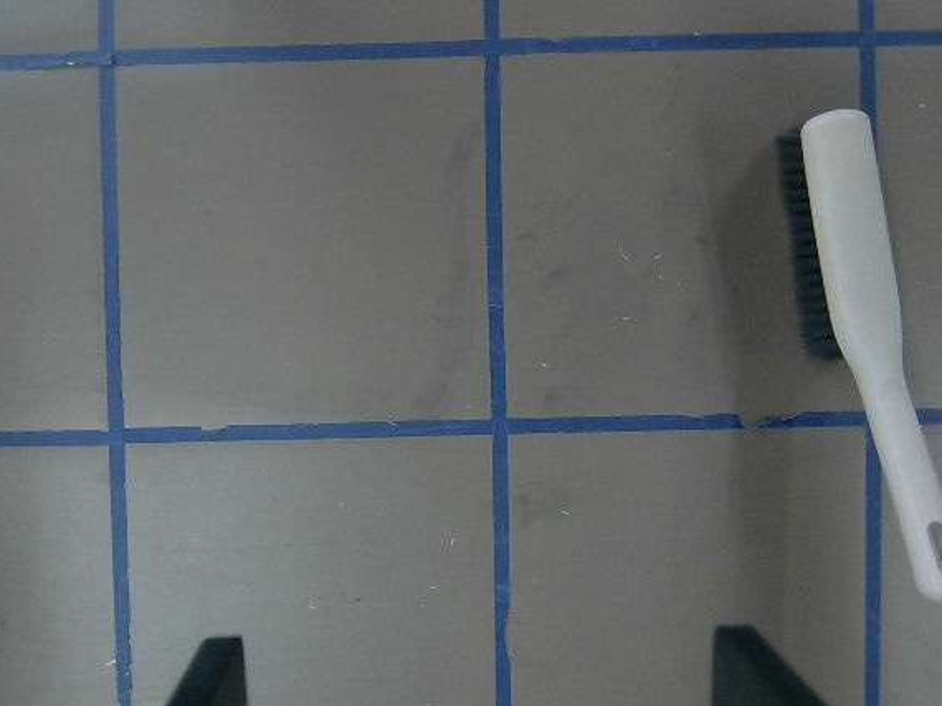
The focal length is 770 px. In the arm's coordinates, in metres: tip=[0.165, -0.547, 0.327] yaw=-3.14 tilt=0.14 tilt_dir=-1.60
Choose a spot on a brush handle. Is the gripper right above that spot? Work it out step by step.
Brush handle: pixel (837, 138)
Spot straight below the gripper: (439, 481)
Gap right in the picture ≈ 0.224 m
Gap up in the picture ≈ 0.193 m
Picture right, in the arm's axes = (cos(yaw), sin(yaw)) = (cos(-3.14), sin(-3.14)) = (-1.000, -0.002)
Picture up, in the arm's axes = (-sin(yaw), cos(yaw)) = (0.002, -1.000)
Move = gap right * picture right + gap up * picture up = 0.224 * (-1.000, -0.002) + 0.193 * (0.002, -1.000) = (-0.224, -0.193) m
New position = tip + move = (0.165, -0.547) + (-0.224, -0.193) = (-0.059, -0.740) m
Distance to move = sqrt((-0.224)^2 + (-0.193)^2) = 0.296 m
Lined up (within 0.02 m)? 0.296 >= 0.02, so no
